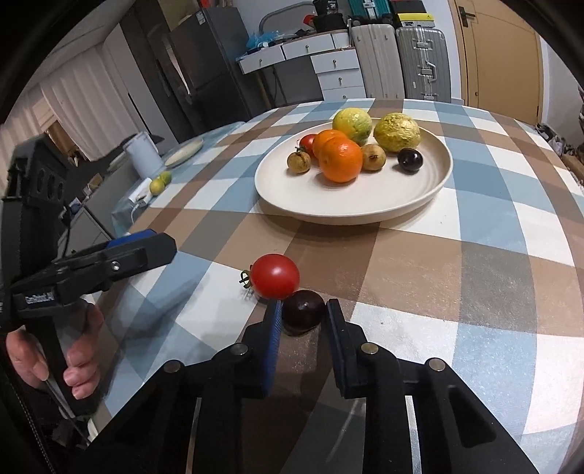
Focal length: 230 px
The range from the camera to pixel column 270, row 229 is 8.3 in.
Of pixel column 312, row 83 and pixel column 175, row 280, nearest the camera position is pixel column 175, row 280.
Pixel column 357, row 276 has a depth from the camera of 6.1 in.
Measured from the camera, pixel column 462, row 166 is 7.8 in away.
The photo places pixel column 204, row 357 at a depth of 5.6 in.
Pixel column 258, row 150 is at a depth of 14.1 in.
